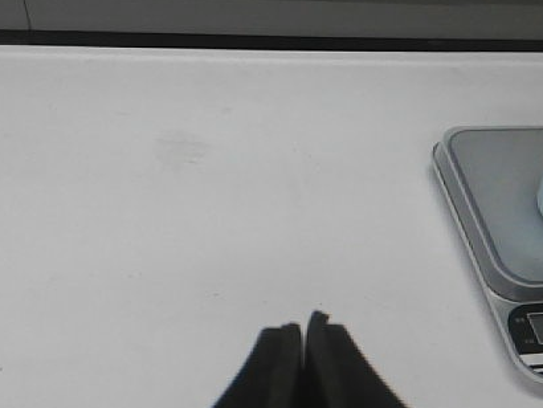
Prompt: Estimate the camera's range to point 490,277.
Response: Close to 15.6 in.

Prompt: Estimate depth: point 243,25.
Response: About 22.9 in from the camera.

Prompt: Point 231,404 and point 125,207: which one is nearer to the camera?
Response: Point 231,404, by the look of it.

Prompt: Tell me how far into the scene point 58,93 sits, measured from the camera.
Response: Looks like 20.7 in.

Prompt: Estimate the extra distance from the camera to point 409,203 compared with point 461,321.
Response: Point 409,203 is farther by 2.7 in.

